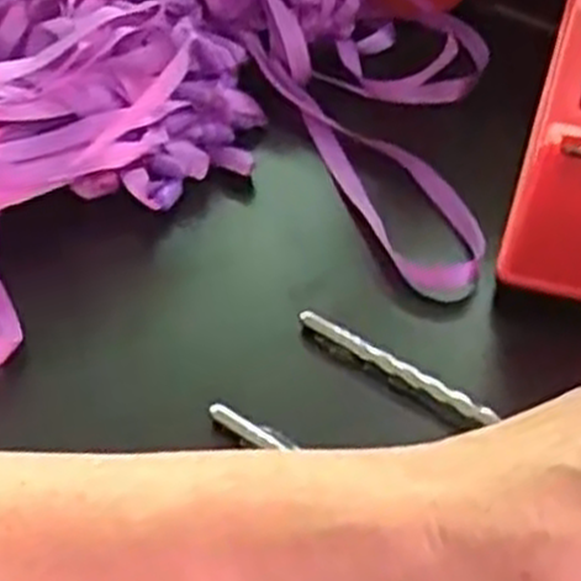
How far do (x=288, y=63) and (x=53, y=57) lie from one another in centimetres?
11.0

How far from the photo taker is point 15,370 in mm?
348

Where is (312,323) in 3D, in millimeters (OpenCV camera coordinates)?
(8, 12, 346)

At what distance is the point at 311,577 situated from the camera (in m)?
0.23

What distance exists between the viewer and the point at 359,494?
0.24m

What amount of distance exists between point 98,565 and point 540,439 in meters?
0.11

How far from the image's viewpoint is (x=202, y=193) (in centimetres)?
40.5

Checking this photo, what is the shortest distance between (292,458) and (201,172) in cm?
18.3

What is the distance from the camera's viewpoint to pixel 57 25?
415 millimetres

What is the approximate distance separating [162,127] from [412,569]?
0.24 metres

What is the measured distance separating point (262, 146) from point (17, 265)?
0.399ft

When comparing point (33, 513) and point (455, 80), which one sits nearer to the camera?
point (33, 513)

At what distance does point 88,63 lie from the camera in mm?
406

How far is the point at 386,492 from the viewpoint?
0.784 feet

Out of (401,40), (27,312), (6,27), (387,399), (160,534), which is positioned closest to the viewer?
(160,534)

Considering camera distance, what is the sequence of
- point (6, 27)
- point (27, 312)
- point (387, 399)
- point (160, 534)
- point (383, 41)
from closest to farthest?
point (160, 534) < point (387, 399) < point (27, 312) < point (6, 27) < point (383, 41)

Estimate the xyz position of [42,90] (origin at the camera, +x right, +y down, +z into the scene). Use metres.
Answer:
(-0.102, -0.082, 0.399)

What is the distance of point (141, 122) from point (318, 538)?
222 millimetres

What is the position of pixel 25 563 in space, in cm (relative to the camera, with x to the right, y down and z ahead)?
(-6.2, 6.3, 23.0)

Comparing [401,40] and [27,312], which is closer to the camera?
[27,312]

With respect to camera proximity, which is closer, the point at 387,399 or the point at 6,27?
the point at 387,399

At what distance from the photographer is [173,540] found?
0.23 meters

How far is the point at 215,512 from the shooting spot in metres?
0.23
